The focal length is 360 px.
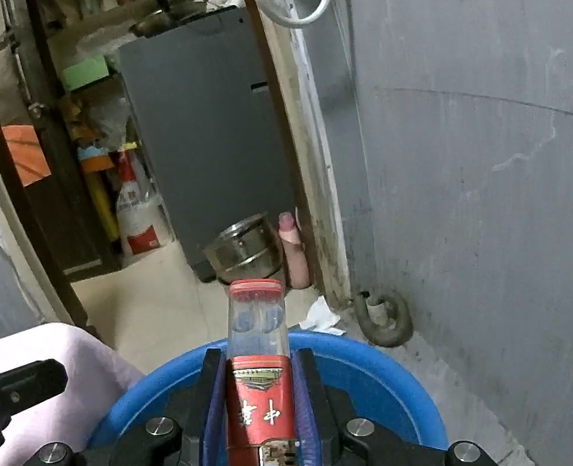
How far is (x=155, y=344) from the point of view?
991mm

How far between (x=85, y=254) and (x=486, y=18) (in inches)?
65.09

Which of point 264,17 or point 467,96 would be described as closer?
point 467,96

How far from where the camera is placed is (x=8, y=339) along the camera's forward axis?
270 mm

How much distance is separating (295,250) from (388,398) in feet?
2.584

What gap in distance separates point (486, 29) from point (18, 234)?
94.5 centimetres

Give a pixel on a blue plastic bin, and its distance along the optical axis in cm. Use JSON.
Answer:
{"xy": [407, 401], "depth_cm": 22.6}

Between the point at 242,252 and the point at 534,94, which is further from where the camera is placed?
the point at 242,252

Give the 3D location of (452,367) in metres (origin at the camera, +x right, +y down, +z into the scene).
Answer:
(0.381, 0.290, 0.695)

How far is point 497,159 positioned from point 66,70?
6.028ft

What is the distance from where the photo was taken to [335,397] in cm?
9.0

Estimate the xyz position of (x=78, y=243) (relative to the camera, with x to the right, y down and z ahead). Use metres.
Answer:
(-0.940, 0.032, 1.408)

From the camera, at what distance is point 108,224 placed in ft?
4.992

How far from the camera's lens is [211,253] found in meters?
0.996

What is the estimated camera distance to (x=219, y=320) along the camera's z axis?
1.032 metres

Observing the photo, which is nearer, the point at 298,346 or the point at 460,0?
the point at 298,346

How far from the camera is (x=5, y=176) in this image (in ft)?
2.023

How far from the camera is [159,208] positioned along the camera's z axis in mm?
1614
